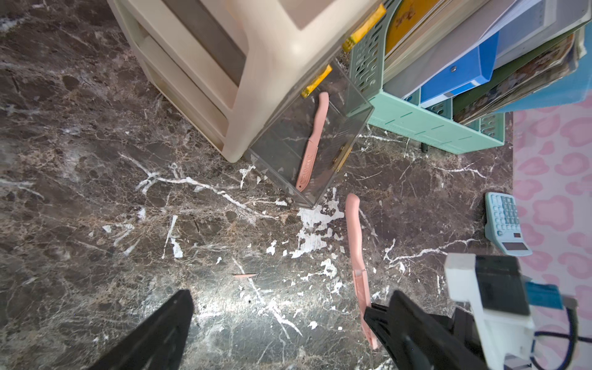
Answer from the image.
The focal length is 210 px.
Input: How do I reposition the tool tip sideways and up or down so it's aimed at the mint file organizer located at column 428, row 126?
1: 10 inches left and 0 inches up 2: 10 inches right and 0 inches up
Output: 2
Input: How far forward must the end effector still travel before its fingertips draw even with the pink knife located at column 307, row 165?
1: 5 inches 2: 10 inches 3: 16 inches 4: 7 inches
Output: 2
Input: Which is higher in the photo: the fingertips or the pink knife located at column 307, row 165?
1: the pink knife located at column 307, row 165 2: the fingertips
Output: 1
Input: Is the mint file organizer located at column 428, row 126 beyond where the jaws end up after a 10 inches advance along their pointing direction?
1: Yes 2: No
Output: 1
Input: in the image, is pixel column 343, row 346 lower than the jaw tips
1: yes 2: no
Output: 1
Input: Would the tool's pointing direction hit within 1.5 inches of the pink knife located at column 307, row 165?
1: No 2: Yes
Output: 1
